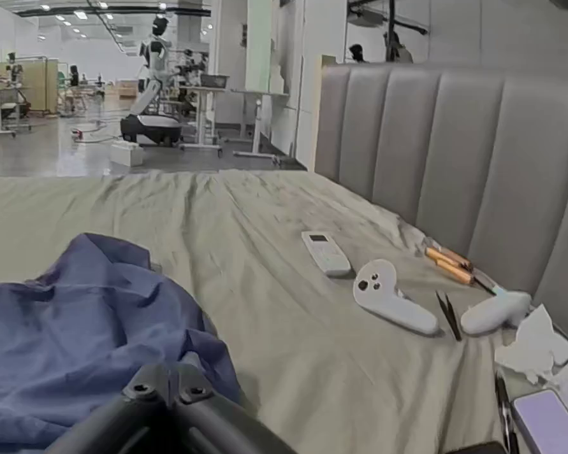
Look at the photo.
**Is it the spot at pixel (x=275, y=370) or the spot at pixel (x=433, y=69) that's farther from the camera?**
The spot at pixel (x=433, y=69) is further.

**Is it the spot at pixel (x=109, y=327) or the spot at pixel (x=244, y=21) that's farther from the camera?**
The spot at pixel (x=244, y=21) is further.

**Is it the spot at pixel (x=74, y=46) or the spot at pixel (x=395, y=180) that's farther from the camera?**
The spot at pixel (x=74, y=46) is further.

